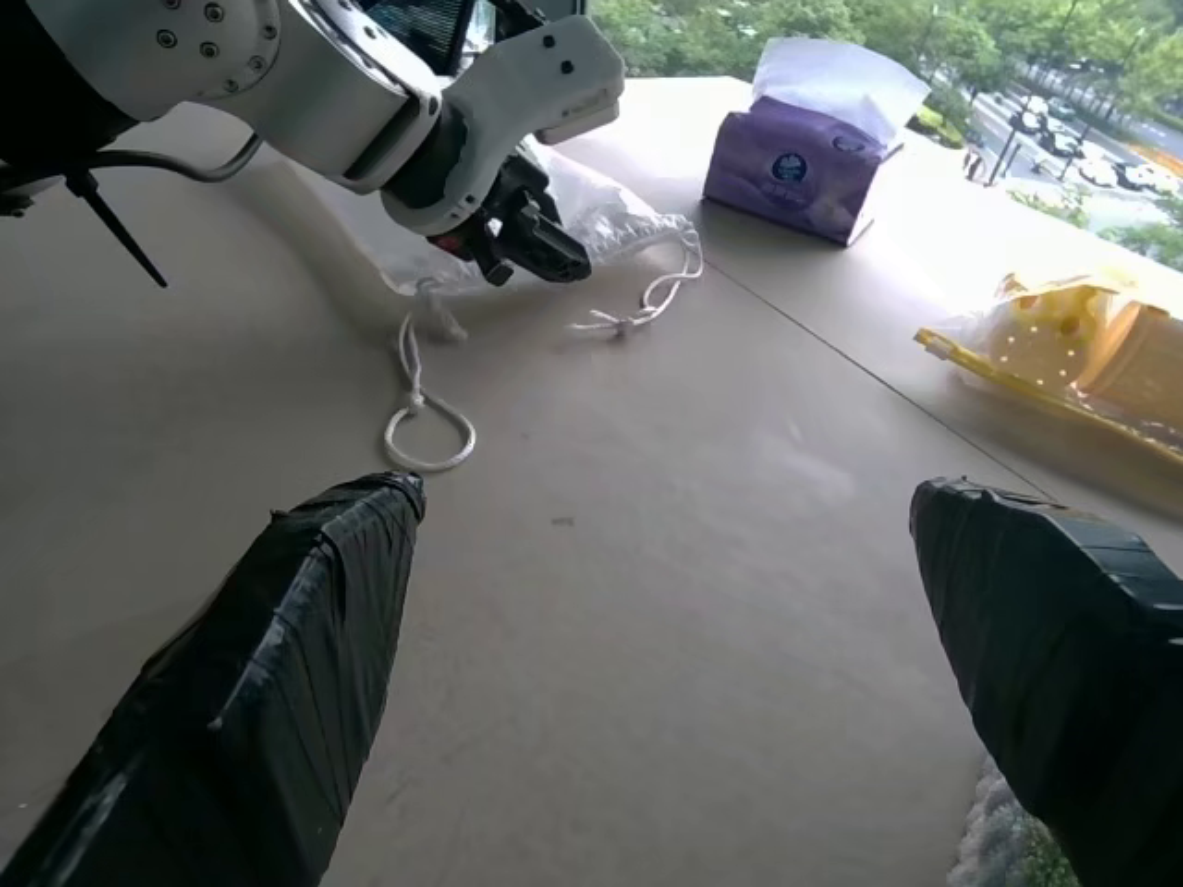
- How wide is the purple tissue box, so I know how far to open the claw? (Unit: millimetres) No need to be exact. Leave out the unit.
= 77
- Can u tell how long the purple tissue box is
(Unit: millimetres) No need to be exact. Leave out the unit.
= 117
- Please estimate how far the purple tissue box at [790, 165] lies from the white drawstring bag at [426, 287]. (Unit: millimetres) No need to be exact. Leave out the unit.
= 283
